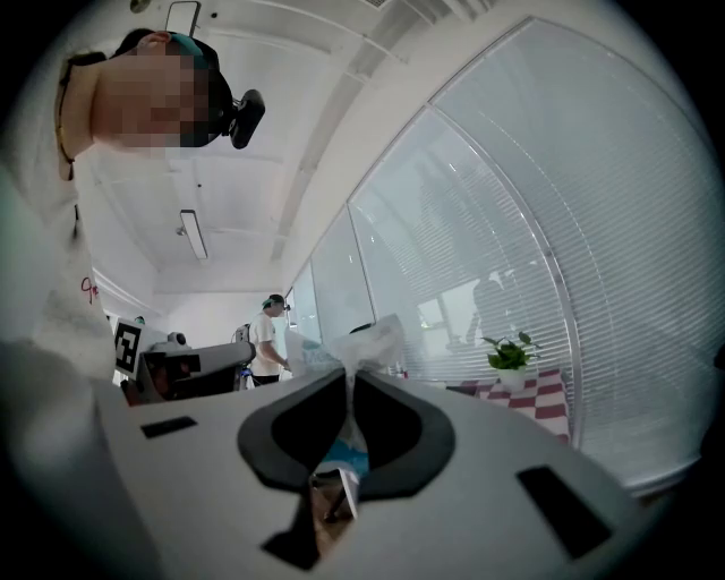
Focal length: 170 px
Q1. Give the depth of the surface at (410, 374) relative to the camera.
1. 0.6 meters 2. 1.0 meters
A1. 2

Q2. Camera-to-surface at (378, 152) range?
1. 1.2 meters 2. 2.0 meters
A2. 1

Q3. Tell me the distance from the viewpoint to the surface at (222, 224).
1. 2.5 meters 2. 5.2 meters 3. 1.3 meters 4. 10.5 meters
A3. 1

